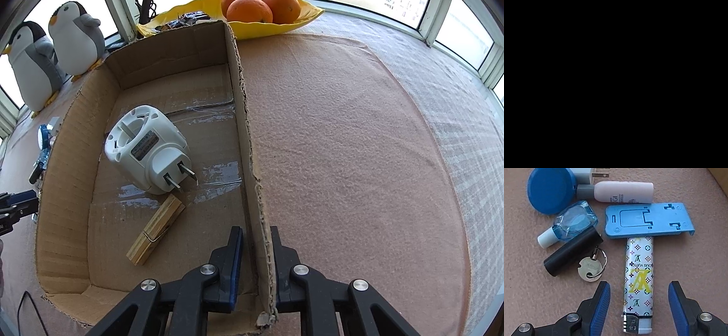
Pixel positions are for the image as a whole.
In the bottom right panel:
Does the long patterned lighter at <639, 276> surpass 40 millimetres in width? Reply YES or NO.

NO.

